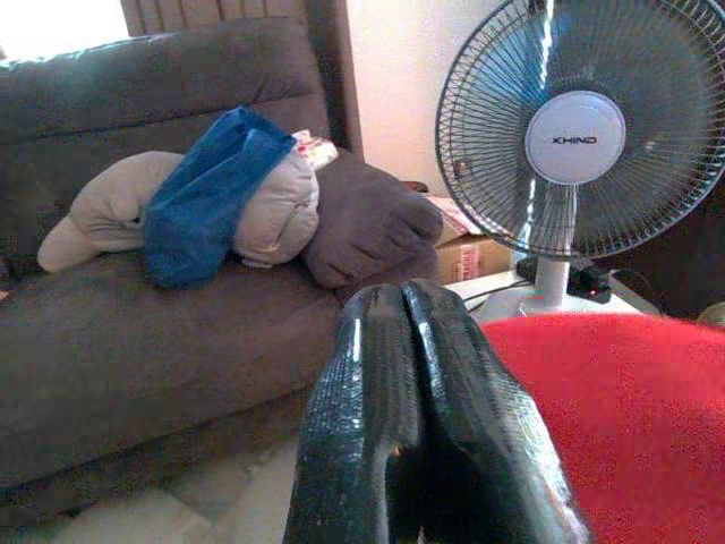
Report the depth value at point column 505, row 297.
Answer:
About 88.6 cm from the camera.
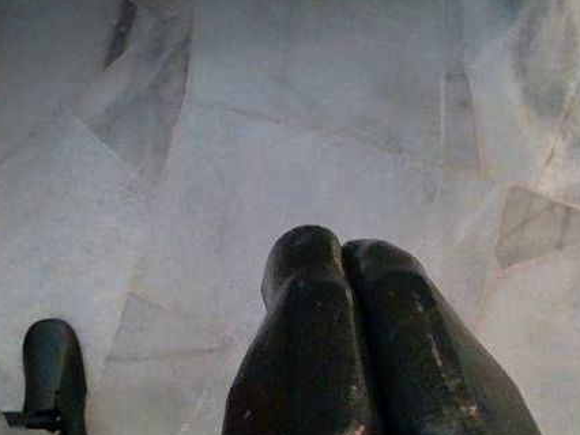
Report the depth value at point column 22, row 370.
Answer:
About 65.2 cm from the camera.
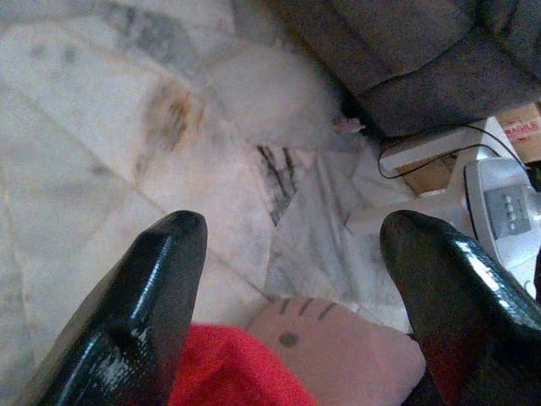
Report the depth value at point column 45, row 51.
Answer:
About 63.1 cm from the camera.
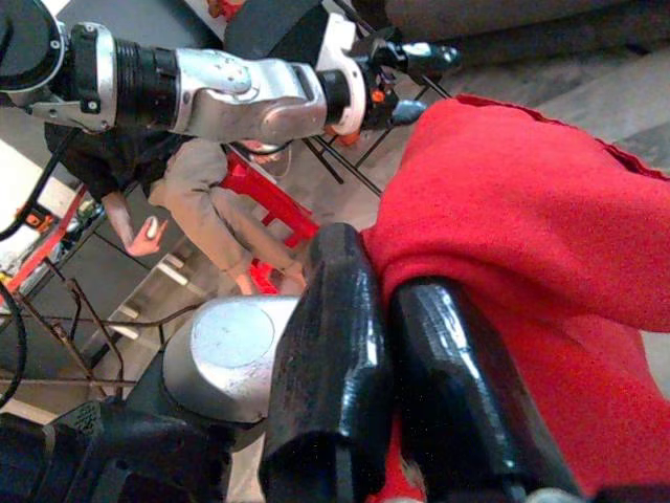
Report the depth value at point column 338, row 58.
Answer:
About 37.5 cm from the camera.
